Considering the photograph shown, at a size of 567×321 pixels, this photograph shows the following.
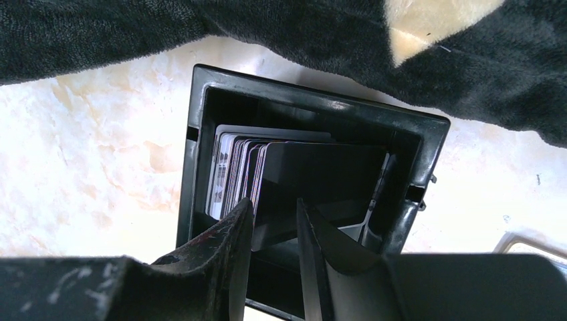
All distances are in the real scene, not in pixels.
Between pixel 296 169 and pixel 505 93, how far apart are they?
10.4 cm

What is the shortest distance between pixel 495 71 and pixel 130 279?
152 millimetres

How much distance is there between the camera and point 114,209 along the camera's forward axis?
284mm

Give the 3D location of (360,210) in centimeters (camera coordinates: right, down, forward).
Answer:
(4.8, 3.0, 18.1)

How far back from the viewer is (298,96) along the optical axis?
0.13 m

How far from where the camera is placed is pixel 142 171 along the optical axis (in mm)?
262

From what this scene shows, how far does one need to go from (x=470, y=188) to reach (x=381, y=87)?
10.6cm

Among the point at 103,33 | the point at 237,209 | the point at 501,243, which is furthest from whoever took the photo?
the point at 501,243

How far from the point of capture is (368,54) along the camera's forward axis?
13.4cm

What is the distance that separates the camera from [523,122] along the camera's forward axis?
138mm

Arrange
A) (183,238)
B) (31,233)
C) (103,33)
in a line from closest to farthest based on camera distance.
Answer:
(103,33) < (183,238) < (31,233)

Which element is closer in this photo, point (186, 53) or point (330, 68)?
point (330, 68)

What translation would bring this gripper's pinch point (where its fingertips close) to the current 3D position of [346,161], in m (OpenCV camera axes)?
(0.039, -0.021, 0.015)

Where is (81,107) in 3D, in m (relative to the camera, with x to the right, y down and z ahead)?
(-0.185, -0.050, 0.261)

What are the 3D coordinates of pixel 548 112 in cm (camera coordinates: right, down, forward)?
(11.9, -2.3, 12.9)

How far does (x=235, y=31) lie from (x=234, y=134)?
0.180 ft

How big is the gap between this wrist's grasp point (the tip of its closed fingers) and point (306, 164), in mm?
25

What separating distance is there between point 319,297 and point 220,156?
107 millimetres

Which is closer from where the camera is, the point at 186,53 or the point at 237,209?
the point at 237,209

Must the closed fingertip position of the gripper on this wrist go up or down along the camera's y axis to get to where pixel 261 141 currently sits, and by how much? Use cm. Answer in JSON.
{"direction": "up", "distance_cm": 3.2}

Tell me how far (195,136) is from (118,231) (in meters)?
0.20

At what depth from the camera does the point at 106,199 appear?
0.28 meters

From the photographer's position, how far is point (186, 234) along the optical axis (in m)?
0.17

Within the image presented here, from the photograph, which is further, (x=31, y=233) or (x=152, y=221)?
(x=31, y=233)

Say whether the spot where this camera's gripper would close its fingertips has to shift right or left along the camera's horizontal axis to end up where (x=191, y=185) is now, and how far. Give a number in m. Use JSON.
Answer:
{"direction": "left", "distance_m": 0.047}

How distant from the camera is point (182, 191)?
16.4 centimetres

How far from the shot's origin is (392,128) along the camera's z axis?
0.13 metres
